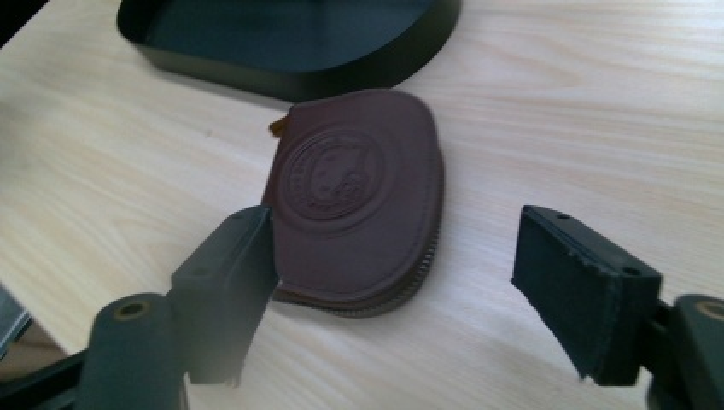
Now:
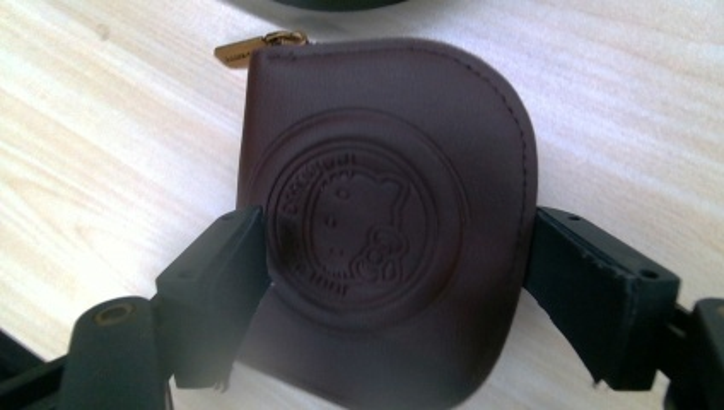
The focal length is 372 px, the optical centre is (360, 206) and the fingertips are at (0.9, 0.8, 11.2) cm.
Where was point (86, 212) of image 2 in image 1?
[160, 234]
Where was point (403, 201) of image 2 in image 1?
[365, 156]
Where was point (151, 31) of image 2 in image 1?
[236, 128]
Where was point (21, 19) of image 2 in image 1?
[163, 134]
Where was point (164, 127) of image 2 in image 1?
[229, 174]
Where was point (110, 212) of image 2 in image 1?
[177, 231]
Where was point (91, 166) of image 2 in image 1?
[174, 204]
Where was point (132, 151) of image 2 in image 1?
[204, 190]
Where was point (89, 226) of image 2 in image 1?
[159, 243]
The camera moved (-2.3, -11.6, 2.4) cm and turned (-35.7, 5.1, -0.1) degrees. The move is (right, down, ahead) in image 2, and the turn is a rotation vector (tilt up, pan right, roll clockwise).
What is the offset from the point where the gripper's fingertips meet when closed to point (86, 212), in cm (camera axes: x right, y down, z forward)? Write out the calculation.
In image 1: (160, 234)
Lens distortion: small
With the camera's turn undone = (160, 234) rotated by (35.7, -5.1, 0.1) degrees = (74, -28)
Disparity in y = -28 - 212 = -240 px
Pixels from centre = -28 - 206 = -234 px
Depth = (focal length * move down - pixels from centre * move ahead) / disparity = (372 * (-11.6) - (-234) * 2.4) / (-240) = (-4315.2 - (-561.6)) / (-240) = -3753.6 / (-240) = 15.6 cm
Right of the camera = (x - centre x) * depth / focal length = (86 - 360) * 15.6 / 372 = -11.5 cm
Down from the camera = (y - centre y) * depth / focal length = (212 - 206) * 15.6 / 372 = 0.3 cm
Offset = (right, down, depth) - fingertips = (-11.5, 0.3, 15.6) - (0.9, 0.8, 11.2) = (-12.4, -0.5, 4.4) cm
Is that point where the fingertips would close? no
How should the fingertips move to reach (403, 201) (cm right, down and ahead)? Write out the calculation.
In image 1: (365, 156)
Lens distortion: small
With the camera's turn undone = (365, 156) rotated by (35.7, -5.1, 0.1) degrees = (327, -146)
Disparity in y = -146 - 201 = -347 px
Pixels from centre = -146 - 206 = -352 px
Depth = (focal length * move down - pixels from centre * move ahead) / disparity = (372 * (-11.6) - (-352) * 2.4) / (-347) = (-4315.2 - (-844.8)) / (-347) = -3470.4 / (-347) = 10.0 cm
Right of the camera = (x - centre x) * depth / focal length = (403 - 360) * 10.0 / 372 = 1.2 cm
Down from the camera = (y - centre y) * depth / focal length = (201 - 206) * 10.0 / 372 = -0.1 cm
Offset = (right, down, depth) - fingertips = (1.2, -0.1, 10.0) - (0.9, 0.8, 11.2) = (0.3, -0.9, -1.2) cm
Is that point where the fingertips would close? maybe
